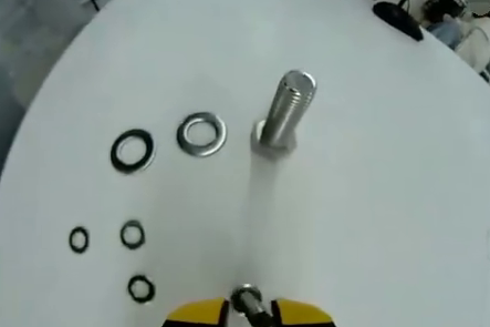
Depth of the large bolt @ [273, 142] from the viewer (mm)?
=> 150 millimeters.
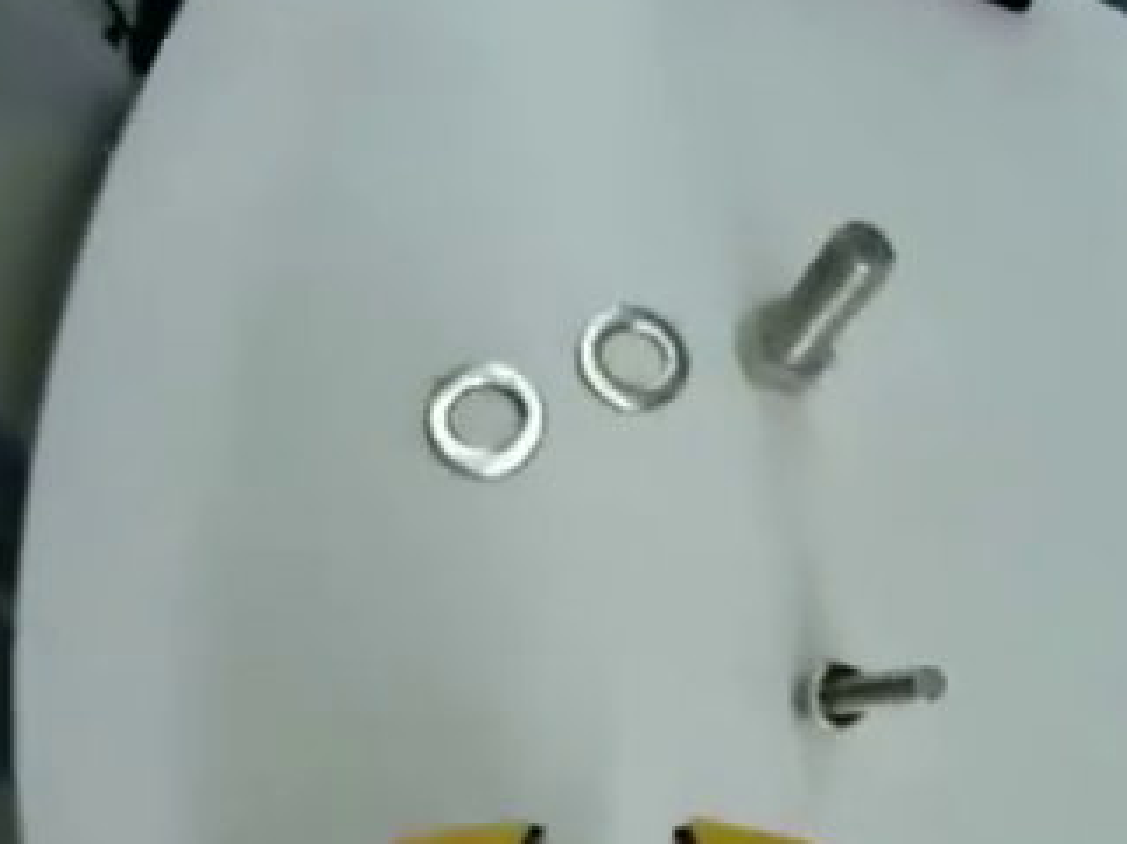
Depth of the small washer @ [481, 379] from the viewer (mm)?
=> 221 millimeters.
